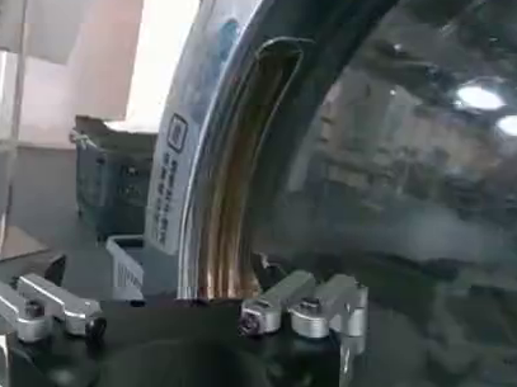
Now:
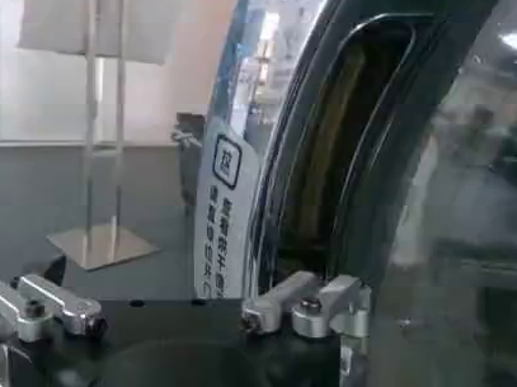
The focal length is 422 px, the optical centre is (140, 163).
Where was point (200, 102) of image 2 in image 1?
[98, 105]
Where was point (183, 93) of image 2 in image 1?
[82, 95]
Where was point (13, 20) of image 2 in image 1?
out of view
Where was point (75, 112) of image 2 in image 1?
out of view
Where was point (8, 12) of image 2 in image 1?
out of view
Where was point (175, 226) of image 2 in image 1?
[66, 226]
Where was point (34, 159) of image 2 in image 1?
out of view
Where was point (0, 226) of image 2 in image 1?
out of view
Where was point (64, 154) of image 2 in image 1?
out of view
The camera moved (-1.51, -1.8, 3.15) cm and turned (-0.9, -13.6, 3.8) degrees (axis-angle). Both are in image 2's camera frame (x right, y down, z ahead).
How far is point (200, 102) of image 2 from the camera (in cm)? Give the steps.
Same point in image 1: (98, 105)
Lens distortion: small
With the camera's turn undone = (98, 105) rotated by (0.9, 13.6, -3.8) degrees = (195, 98)
Parallax in x = 195 − 200 = -5 px, too small to triangulate
Depth ≈ 334.0 cm
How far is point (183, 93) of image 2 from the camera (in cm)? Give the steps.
Same point in image 1: (82, 95)
Lens distortion: small
With the camera's turn undone = (82, 95) rotated by (0.9, 13.6, -3.8) degrees = (178, 89)
Parallax in x = 178 − 183 = -5 px, too small to triangulate
Depth ≈ 330.1 cm
